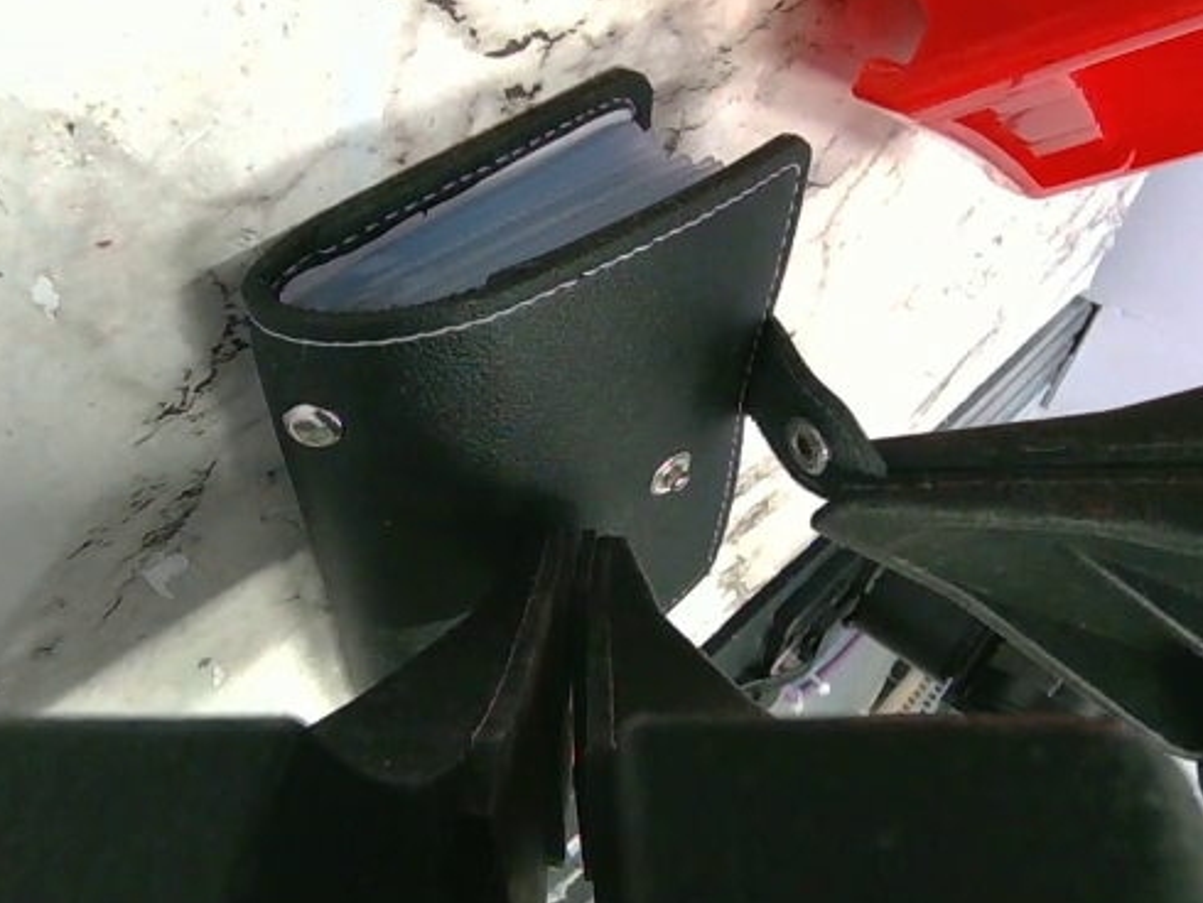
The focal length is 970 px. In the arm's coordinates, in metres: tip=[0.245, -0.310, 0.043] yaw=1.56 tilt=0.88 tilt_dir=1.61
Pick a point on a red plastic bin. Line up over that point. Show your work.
Red plastic bin: pixel (1140, 3)
Going straight down, the gripper lands at: (450, 465)
Gap right in the image ≈ 0.082 m
Gap up in the image ≈ 0.067 m
Image right, in the arm's axes = (cos(yaw), sin(yaw)) = (cos(1.56), sin(1.56)) = (0.011, 1.000)
Image up, in the arm's axes = (-sin(yaw), cos(yaw)) = (-1.000, 0.011)
Move = gap right · image right + gap up · image up = 0.082 · (0.011, 1.000) + 0.067 · (-1.000, 0.011) = (-0.066, 0.083) m
Goal = tip + move = (0.245, -0.310) + (-0.066, 0.083) = (0.179, -0.227) m
Distance to move = √((-0.066)² + 0.083²) = 0.106 m
Lined up before the move (within 0.02 m)? 0.106 ≥ 0.02, so no
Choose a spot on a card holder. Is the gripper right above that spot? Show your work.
Card holder: pixel (556, 386)
Going straight down, the gripper lands at: (450, 465)
Gap right in the image ≈ 0.000 m
Gap up in the image ≈ 0.035 m
Image right, in the arm's axes = (cos(yaw), sin(yaw)) = (cos(1.56), sin(1.56)) = (0.011, 1.000)
Image up, in the arm's axes = (-sin(yaw), cos(yaw)) = (-1.000, 0.011)
Move = gap right · image right + gap up · image up = 0.000 · (0.011, 1.000) + 0.035 · (-1.000, 0.011) = (-0.035, 0.000) m
Goal = tip + move = (0.245, -0.310) + (-0.035, 0.000) = (0.210, -0.310) m
Distance to move = √((-0.035)² + 0.000²) = 0.035 m
Lined up (within 0.02 m)? 0.035 ≥ 0.02, so no
